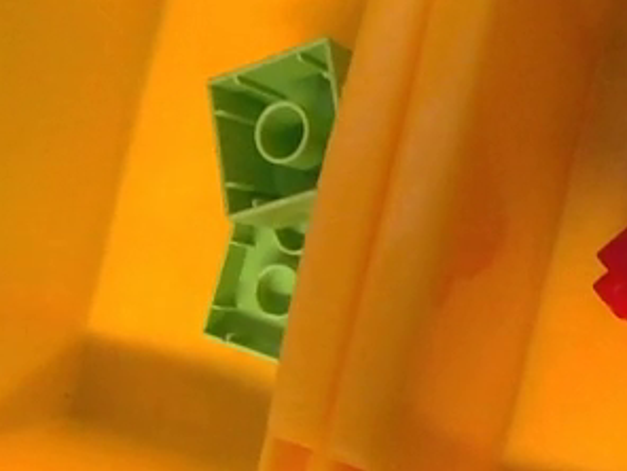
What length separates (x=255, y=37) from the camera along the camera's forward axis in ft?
0.74

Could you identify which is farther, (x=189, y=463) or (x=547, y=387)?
(x=189, y=463)

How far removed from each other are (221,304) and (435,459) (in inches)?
3.37

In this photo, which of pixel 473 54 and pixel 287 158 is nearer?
pixel 473 54

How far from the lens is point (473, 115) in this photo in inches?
4.69

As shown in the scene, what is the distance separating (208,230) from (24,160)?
0.05 metres

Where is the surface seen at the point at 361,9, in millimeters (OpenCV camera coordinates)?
(13, -57, 213)

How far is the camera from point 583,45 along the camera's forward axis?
16.5 centimetres

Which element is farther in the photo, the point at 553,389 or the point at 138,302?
the point at 138,302

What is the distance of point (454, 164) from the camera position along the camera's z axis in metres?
0.12

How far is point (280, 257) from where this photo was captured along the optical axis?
0.678ft

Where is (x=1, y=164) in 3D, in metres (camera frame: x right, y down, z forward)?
(-0.070, -0.016, 0.206)

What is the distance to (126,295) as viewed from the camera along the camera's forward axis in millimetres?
236

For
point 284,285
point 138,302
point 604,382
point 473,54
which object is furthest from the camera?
point 138,302

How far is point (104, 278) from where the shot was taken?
0.24 m

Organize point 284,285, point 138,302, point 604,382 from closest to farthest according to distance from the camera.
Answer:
1. point 604,382
2. point 284,285
3. point 138,302

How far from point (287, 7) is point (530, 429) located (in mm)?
124

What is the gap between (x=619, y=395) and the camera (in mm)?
173

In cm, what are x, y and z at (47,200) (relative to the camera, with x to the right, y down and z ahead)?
(-6.4, -0.8, 22.0)

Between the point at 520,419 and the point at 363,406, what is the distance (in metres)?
0.07

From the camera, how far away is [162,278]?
0.23 metres

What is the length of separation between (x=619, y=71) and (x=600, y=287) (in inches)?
2.20
